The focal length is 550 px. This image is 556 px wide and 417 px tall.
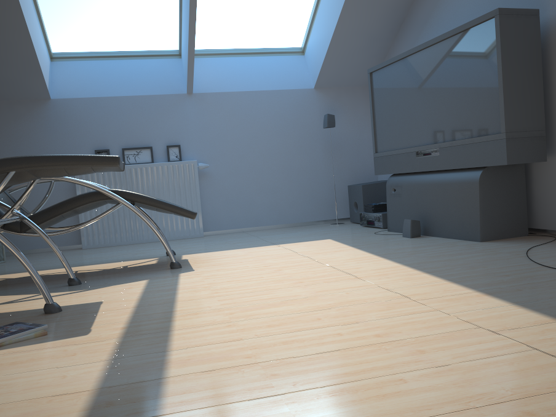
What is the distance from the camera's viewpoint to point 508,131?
11.0 feet

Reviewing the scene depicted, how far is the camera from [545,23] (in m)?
3.50

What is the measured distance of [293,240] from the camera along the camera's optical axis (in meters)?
4.62

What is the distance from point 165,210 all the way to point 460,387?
2652 millimetres

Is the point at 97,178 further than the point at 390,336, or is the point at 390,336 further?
the point at 97,178

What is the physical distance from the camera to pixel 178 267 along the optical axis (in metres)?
3.53

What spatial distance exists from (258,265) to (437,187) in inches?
60.2

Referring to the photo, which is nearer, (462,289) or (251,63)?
(462,289)

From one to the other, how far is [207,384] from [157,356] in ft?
1.09

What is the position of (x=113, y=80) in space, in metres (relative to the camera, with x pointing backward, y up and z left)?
(-5.65, 1.32, 1.69)

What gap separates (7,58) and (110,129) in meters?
1.12

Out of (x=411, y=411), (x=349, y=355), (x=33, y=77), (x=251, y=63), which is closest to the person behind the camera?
(x=411, y=411)

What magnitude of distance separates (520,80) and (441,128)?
70 cm

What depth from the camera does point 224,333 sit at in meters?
1.87

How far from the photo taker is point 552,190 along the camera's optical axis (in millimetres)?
3559

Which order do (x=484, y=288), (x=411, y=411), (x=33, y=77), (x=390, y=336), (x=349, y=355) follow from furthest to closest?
(x=33, y=77), (x=484, y=288), (x=390, y=336), (x=349, y=355), (x=411, y=411)

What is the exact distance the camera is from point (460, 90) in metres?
3.73

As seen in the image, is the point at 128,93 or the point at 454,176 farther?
the point at 128,93

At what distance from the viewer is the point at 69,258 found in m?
4.72

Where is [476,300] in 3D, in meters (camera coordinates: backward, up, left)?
(-2.03, -0.34, -0.75)

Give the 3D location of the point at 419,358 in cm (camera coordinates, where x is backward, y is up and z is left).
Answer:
(-145, -40, -38)

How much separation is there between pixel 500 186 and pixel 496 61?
0.81m

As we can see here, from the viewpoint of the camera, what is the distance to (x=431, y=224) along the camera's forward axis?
4.10 metres
